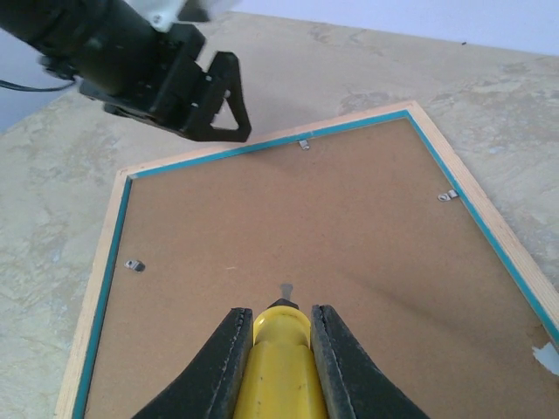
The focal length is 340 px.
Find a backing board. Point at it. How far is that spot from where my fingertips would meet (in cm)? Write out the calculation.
Where the fingertips would meet: at (281, 326), depth ≈ 9.6 cm
Backing board: at (342, 220), depth ≈ 29.6 cm
Ahead = object depth - fingertip depth = 29.6 - 9.6 = 20.0 cm
Right of the fingertips ≈ 5.4 cm
Down from the fingertips ≈ -2.2 cm
Straight-line distance = √(ahead² + right² + down²) = √(20.0² + 5.4² + (-2.2)²) = 20.8 cm
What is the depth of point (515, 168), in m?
0.30
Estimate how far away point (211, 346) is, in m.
0.07
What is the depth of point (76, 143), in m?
0.47
